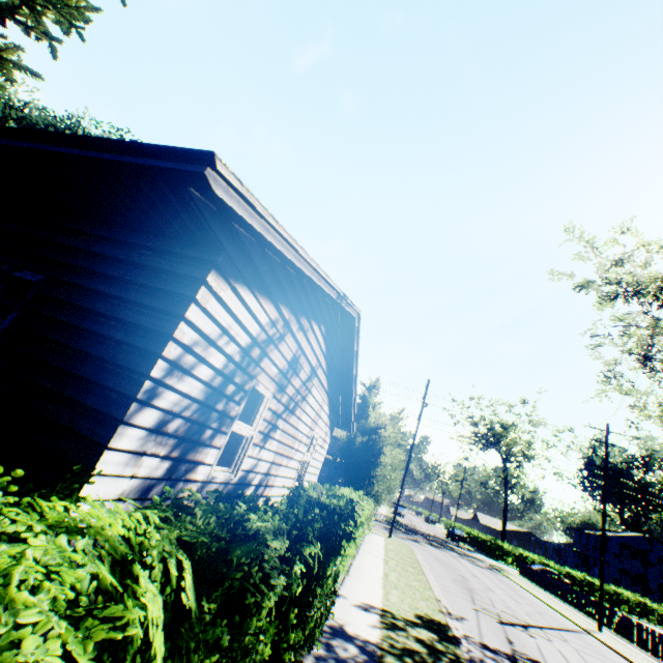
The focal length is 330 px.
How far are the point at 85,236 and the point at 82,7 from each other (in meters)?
6.34

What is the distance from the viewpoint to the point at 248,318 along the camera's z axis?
4766 millimetres

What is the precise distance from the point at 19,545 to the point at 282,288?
445 centimetres

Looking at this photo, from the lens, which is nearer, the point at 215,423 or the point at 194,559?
the point at 194,559

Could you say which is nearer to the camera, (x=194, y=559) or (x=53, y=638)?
(x=53, y=638)

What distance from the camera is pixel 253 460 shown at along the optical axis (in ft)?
20.4

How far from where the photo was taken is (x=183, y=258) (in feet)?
12.9

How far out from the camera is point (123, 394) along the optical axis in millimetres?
3248

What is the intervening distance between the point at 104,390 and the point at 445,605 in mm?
13934

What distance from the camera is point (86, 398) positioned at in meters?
3.29

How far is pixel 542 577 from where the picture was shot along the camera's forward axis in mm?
30078

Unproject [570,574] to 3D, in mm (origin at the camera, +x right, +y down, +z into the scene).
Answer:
(30343, 30870, 42125)

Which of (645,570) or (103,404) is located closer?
(103,404)

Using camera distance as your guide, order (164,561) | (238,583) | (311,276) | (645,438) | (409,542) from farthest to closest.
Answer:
(645,438) > (409,542) > (311,276) > (238,583) > (164,561)

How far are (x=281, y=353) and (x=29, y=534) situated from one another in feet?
15.4

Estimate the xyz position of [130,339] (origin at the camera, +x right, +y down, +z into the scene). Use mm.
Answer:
(-2140, 83, 3521)

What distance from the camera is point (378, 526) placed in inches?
1120

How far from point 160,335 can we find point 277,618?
3647 millimetres

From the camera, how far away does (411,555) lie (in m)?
19.0

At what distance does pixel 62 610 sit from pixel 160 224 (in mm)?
3596

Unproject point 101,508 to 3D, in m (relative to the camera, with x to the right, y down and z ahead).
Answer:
(-1.38, 1.06, 1.98)

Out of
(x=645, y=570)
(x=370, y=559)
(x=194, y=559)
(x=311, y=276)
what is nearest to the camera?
(x=194, y=559)

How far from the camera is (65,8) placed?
245 inches
